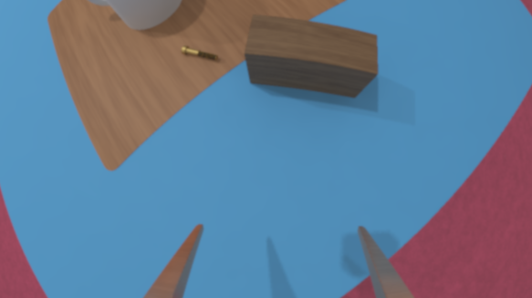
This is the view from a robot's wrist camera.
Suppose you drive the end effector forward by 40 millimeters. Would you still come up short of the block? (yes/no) Yes
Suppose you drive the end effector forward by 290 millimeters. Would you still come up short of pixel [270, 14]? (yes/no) No
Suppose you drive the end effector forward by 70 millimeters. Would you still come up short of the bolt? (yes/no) Yes
